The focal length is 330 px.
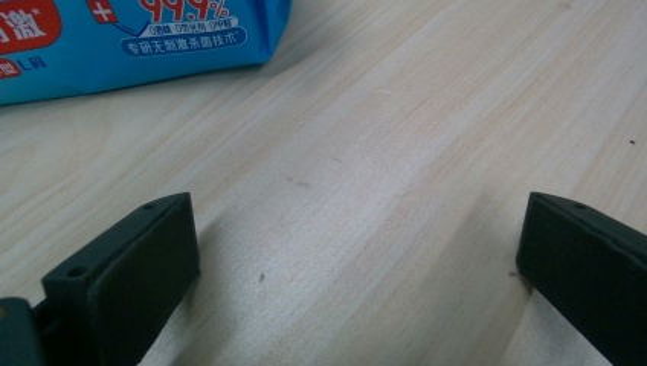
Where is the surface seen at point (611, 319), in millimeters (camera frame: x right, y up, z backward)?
(56, -26, -64)

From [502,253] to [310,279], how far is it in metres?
0.06

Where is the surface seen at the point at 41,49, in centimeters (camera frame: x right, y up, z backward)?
(-9.1, 4.3, -10.6)

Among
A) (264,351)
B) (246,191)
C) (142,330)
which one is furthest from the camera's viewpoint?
(246,191)

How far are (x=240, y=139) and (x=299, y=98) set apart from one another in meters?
0.03

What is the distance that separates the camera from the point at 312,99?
12.5cm

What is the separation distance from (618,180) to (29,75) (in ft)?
0.66

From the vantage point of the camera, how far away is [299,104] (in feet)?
0.41

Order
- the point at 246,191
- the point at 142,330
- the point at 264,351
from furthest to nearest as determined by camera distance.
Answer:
1. the point at 246,191
2. the point at 264,351
3. the point at 142,330

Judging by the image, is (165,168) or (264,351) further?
(165,168)

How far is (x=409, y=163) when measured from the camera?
11.3 cm

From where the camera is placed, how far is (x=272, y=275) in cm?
9.6

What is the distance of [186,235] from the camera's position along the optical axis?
0.08 m

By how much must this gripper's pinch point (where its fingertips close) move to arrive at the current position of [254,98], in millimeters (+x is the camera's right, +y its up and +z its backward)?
(-36, 34, -14)

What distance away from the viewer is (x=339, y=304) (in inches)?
3.64

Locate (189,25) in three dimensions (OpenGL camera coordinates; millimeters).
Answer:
(-43, 51, -106)

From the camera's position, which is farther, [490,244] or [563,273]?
[490,244]

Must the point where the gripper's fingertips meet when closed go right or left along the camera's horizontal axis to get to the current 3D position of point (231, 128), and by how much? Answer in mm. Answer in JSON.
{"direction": "left", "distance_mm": 43}

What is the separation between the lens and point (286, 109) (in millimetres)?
123

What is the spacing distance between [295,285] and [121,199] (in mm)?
64

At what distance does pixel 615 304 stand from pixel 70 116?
16.7cm

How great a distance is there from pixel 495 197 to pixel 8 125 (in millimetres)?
172

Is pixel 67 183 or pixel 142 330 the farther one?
pixel 67 183

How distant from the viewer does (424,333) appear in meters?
0.09

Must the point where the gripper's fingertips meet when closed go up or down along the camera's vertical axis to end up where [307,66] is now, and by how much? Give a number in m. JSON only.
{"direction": "up", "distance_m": 0.049}

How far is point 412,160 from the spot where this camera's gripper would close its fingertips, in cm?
2.3

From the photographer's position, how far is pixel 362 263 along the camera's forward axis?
0.10 m
